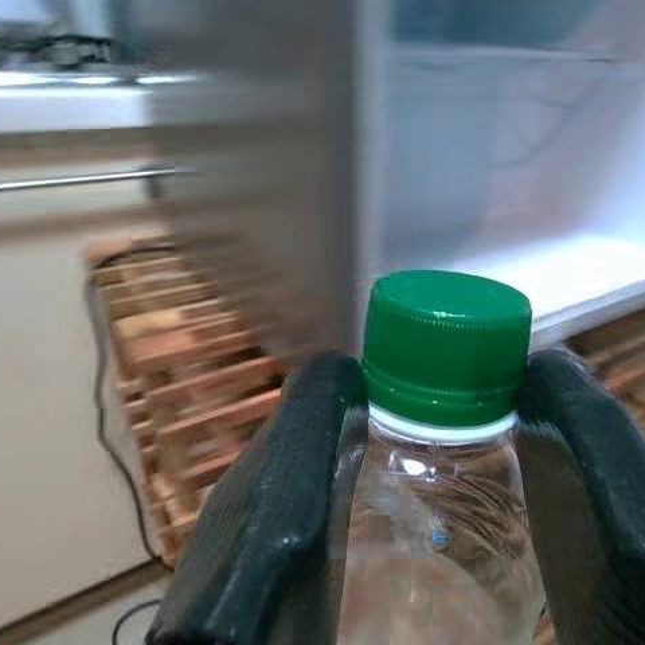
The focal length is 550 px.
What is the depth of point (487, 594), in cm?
10.1
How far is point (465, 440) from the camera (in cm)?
9.1
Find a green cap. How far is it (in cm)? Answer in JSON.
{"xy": [448, 335], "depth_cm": 8.3}
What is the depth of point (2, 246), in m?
0.55
